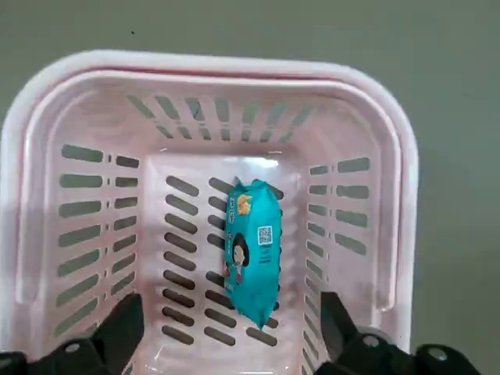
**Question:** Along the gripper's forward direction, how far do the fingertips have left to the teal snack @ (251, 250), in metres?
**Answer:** 0.090 m

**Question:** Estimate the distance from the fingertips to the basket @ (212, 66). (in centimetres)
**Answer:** 11.4 cm

